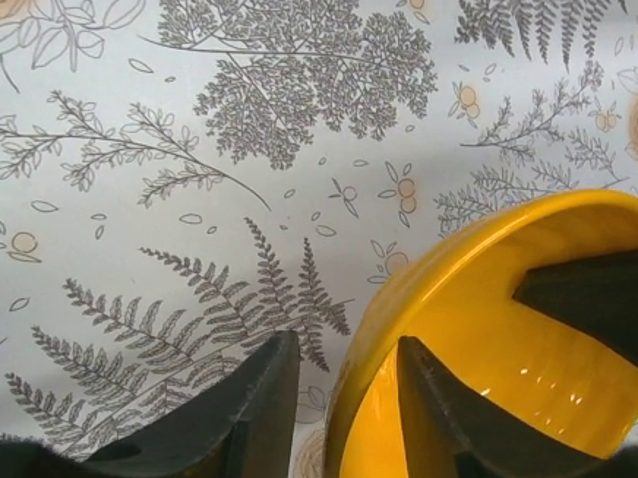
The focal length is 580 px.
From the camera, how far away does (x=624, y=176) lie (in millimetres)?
351

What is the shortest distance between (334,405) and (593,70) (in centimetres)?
29.8

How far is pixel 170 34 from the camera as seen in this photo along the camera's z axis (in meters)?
0.226

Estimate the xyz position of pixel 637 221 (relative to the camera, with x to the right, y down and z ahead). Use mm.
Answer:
(83, -5, 145)

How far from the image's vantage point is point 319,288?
255mm

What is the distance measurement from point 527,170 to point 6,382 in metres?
0.264

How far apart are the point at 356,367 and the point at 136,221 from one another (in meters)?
0.130

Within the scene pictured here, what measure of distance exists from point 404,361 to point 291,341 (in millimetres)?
27

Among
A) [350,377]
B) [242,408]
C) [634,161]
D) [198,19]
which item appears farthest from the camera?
[634,161]

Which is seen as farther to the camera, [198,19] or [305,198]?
[305,198]

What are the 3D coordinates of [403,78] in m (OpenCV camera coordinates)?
(0.040, -0.076, 0.274)

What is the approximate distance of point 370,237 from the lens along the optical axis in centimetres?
26.7

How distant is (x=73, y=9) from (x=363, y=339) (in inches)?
6.46

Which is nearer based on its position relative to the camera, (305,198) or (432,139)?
(305,198)

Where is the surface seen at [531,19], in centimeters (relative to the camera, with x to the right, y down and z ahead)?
(11.6, -11.9, 31.2)

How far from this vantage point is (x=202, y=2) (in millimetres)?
231

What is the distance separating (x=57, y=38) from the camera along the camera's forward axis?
0.208 metres

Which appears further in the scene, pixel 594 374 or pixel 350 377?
pixel 594 374

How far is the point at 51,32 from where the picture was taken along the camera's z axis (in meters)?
0.208

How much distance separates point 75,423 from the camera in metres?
0.210

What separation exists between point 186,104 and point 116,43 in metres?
0.032

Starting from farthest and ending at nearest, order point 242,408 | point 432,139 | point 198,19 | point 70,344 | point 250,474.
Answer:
point 432,139, point 198,19, point 70,344, point 242,408, point 250,474

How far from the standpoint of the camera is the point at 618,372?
185mm
